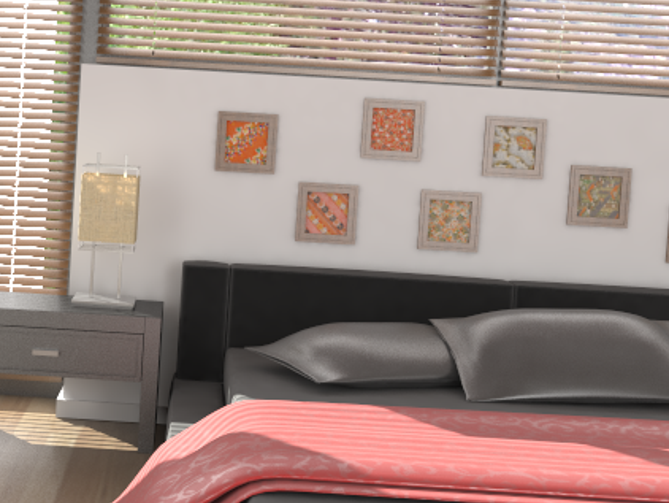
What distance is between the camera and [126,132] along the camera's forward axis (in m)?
4.67

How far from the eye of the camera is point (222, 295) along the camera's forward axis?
15.0 feet

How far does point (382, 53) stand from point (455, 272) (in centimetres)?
83

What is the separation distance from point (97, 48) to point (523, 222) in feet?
5.22

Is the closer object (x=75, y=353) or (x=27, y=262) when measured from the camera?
(x=75, y=353)

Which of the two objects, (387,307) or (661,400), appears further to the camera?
(387,307)

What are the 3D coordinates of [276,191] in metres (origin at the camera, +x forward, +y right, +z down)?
(4.73, -0.20, -0.20)

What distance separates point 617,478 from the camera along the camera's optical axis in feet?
9.75

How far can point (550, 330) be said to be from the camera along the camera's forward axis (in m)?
4.13

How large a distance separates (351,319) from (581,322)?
785mm

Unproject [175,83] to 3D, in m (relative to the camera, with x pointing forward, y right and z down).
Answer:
(4.67, -0.53, -0.56)

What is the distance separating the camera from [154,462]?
3.45m

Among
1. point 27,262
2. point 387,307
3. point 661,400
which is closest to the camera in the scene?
point 661,400

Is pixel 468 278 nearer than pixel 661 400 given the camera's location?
No

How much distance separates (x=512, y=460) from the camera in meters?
3.05

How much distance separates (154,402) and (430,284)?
3.22 feet

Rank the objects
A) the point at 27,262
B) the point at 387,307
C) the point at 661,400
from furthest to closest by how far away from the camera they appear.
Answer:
1. the point at 27,262
2. the point at 387,307
3. the point at 661,400

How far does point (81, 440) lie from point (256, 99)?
4.15ft

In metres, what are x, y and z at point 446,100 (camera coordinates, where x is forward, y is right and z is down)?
(4.76, 0.37, -0.50)

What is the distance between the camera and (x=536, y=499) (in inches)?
113

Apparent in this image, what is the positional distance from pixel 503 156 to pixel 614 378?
103 cm

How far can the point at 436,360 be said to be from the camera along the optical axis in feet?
13.5

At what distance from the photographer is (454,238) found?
15.8ft
